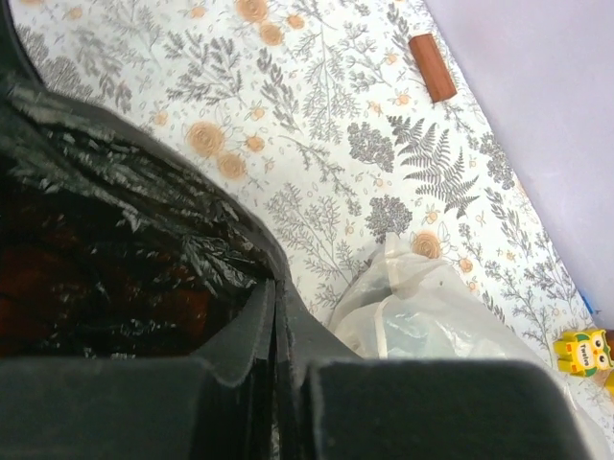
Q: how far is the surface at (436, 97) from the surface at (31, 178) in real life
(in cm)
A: 49.4
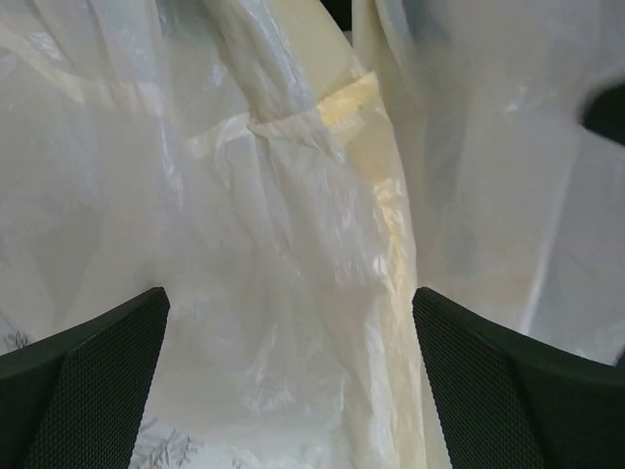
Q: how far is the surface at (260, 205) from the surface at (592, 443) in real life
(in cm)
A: 13.4
